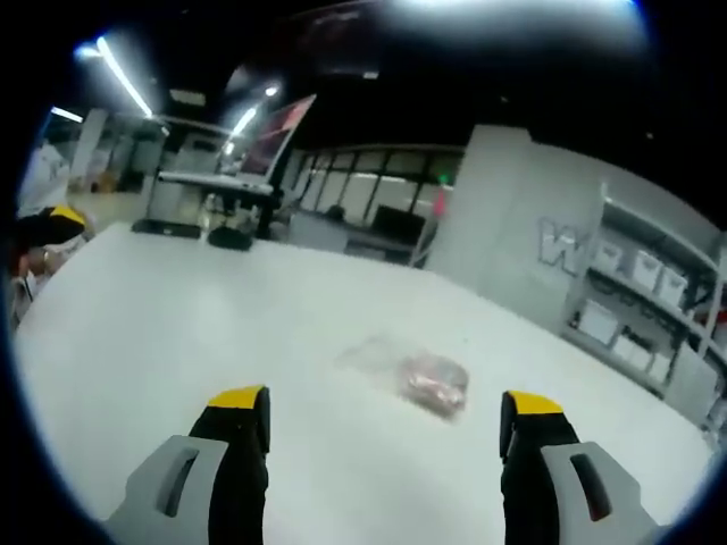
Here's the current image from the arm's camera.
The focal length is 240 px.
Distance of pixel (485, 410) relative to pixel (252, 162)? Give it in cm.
72.8 cm.
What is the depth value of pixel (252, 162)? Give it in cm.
53.7 cm.
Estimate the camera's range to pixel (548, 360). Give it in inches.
16.7 in.
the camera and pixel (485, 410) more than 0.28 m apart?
No.
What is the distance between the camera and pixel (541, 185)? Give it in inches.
82.3 in.
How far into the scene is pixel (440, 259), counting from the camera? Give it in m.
2.770 m.
